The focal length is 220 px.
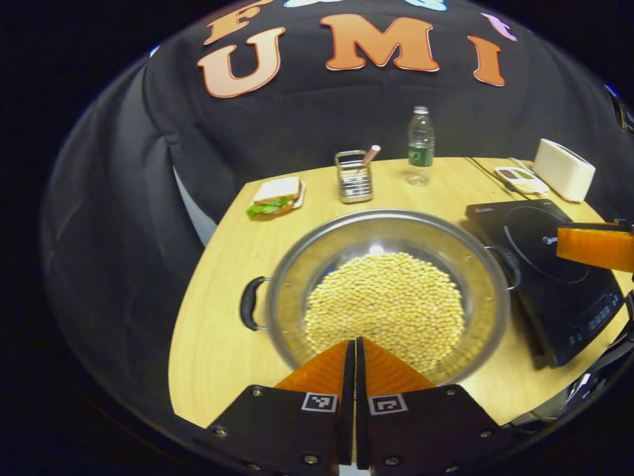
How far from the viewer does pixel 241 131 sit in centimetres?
62.2

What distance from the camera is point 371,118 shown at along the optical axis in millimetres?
559

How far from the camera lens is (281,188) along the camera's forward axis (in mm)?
496

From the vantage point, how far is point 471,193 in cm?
38.7

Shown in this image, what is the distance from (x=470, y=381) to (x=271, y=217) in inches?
20.10

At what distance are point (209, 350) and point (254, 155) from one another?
689mm

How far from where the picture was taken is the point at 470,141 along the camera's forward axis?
0.530 meters

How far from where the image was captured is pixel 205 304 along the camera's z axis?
12.90 inches

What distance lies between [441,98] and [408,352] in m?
0.755

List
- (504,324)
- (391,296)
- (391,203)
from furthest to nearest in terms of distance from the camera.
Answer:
1. (391,203)
2. (391,296)
3. (504,324)

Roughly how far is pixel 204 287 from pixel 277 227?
8.31 inches

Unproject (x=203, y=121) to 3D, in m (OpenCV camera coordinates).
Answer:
(-0.435, -0.467, 0.570)

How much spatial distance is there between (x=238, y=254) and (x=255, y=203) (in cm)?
14.3

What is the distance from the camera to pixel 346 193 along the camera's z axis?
1.439 feet

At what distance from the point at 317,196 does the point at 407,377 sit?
482mm

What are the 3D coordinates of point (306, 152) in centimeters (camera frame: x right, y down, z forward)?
(-4.5, -33.4, 67.8)

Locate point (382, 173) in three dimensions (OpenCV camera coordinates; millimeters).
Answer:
(176, -205, 539)

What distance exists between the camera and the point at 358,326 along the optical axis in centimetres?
23.5

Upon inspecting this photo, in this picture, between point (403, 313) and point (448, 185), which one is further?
point (448, 185)

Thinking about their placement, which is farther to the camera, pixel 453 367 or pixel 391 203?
pixel 391 203

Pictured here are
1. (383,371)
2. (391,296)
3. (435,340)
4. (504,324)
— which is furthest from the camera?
(391,296)

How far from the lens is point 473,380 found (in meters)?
0.138

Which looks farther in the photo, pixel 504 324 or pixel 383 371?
pixel 504 324
